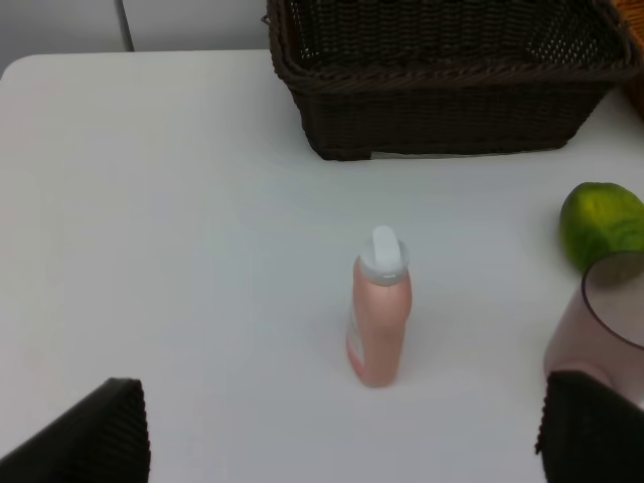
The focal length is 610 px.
Q: If the photo is cropped starting at the upper edge, would the green fruit at 602,215 be removed before the mauve cup?
A) yes B) no
A: A)
Q: If the right half of the photo were blacked out, could you still see the mauve cup?
A) yes B) no
A: B)
Q: If the pink bottle at 380,307 were shoved straight toward the mauve cup, which way would it slide in the camera's view, left or right?
A) left B) right
A: B)
Q: The arm must reach the pink bottle at 380,307, starting from the green fruit at 602,215; which direction across the image is that, right or left?
A) right B) left
A: B)
